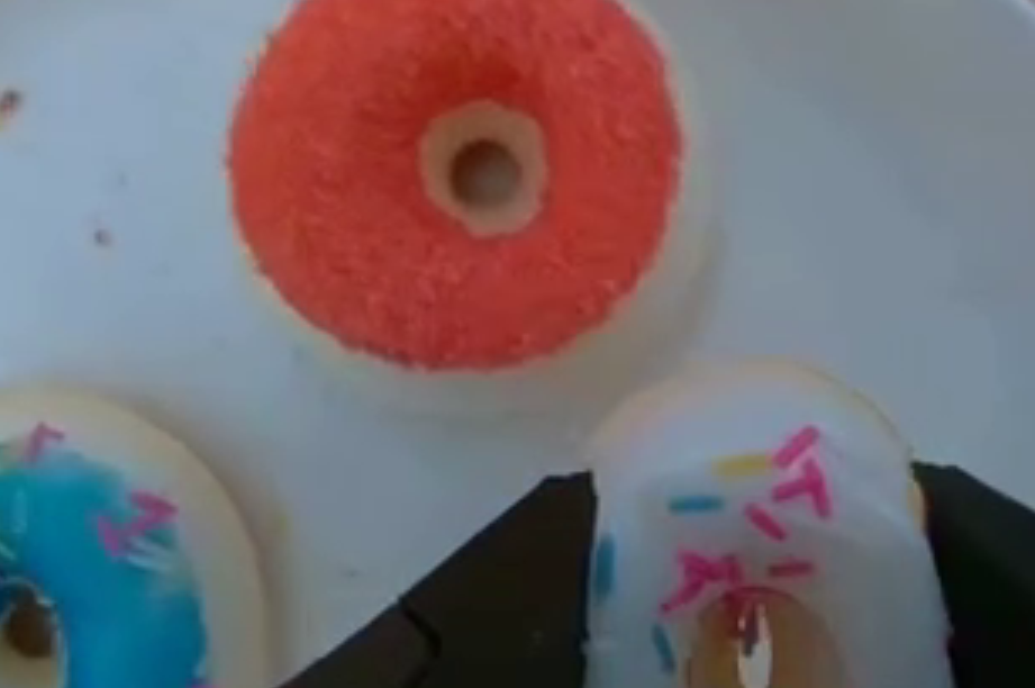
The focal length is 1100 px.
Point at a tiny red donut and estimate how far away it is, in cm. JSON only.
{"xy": [463, 38], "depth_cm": 10.5}
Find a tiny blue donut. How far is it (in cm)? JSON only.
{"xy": [48, 524], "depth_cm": 10.8}
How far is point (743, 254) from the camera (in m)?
0.12
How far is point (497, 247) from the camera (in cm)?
10.7
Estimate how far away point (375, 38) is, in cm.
10.5
